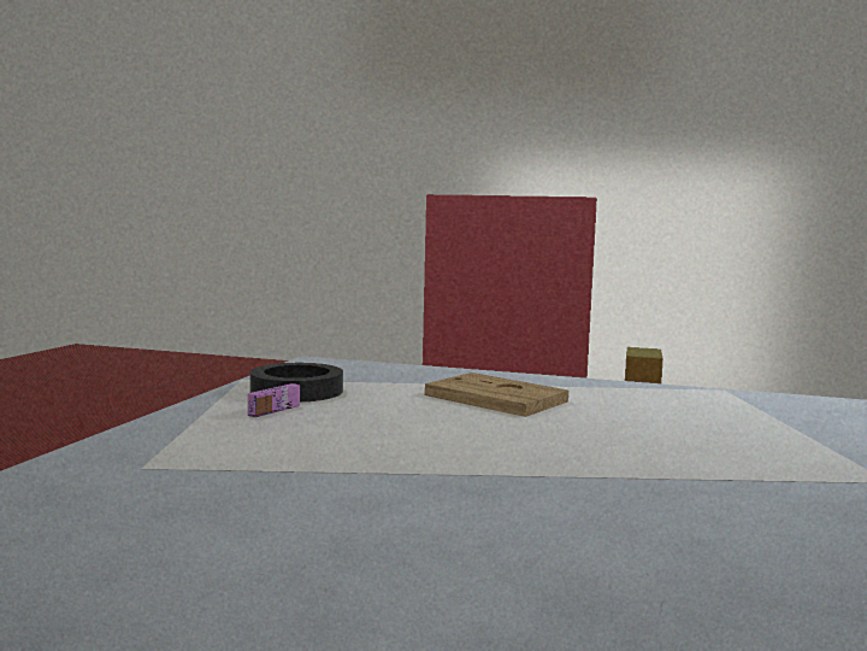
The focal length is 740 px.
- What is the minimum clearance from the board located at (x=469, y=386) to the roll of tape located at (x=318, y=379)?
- Roughly 9.6cm.
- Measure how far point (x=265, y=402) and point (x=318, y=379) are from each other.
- Roughly 8.2cm.
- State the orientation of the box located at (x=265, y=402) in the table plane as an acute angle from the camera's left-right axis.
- Roughly 55°.
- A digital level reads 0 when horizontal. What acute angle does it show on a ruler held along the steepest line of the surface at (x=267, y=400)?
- Roughly 90°.
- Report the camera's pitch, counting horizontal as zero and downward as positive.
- Roughly 8°.
